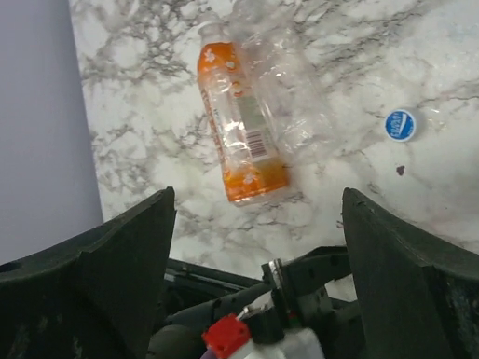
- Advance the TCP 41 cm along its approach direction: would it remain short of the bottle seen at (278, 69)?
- nope
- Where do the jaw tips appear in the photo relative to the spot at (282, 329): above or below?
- In the photo, the jaw tips are above the spot at (282, 329).
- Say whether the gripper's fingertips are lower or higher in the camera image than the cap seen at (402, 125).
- The gripper's fingertips are lower in the camera image.
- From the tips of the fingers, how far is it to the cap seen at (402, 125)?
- Looks like 20.4 cm.
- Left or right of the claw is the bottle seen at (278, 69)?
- Confirmed: right.
